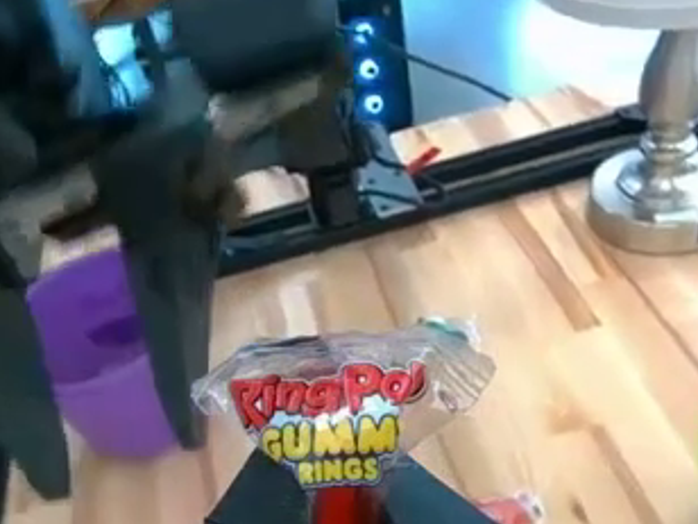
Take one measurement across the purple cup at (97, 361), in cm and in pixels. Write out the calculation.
Actual size ≈ 17.6 cm
Edges: (70, 265), (125, 457)
Apparent size = √((125 − 70)² + (457 − 265)²) = 200 px
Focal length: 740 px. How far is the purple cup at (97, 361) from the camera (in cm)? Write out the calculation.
Depth = focal length × actual size / apparent size = 740 × 17.6 / 200 = 65.1 cm
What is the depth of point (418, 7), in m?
2.93
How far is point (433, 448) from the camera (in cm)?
58.3
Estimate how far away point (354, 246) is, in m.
0.78
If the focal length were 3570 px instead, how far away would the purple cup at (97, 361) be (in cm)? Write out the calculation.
Depth = focal length × actual size / apparent size = 3570 × 17.6 / 200 = 314.2 cm
